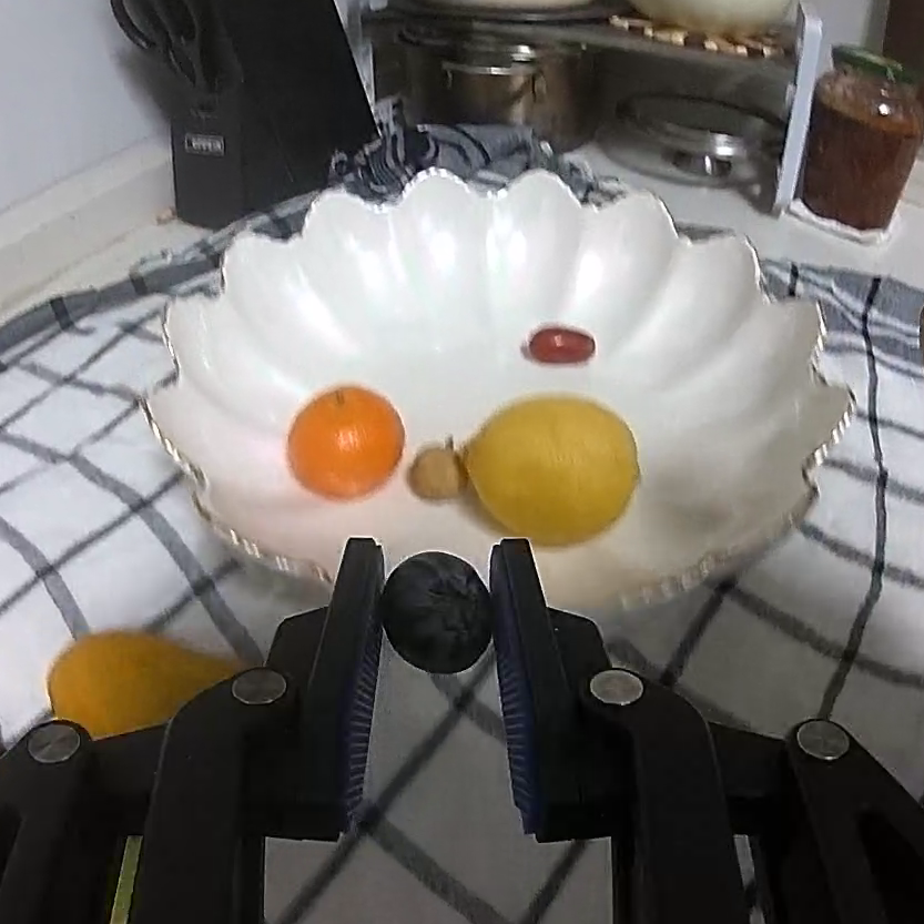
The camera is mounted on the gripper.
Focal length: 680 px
Query: If a robot cleared objects in order of distance from the camera, nearest first, would the lemon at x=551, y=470 be cleared before the small dark round fruit at x=434, y=600?
Result: No
Query: With view-space z negative in front of the camera, would the small dark round fruit at x=434, y=600 or the lemon have a z of greater magnitude? Answer the small dark round fruit at x=434, y=600 or the lemon.
Result: The lemon
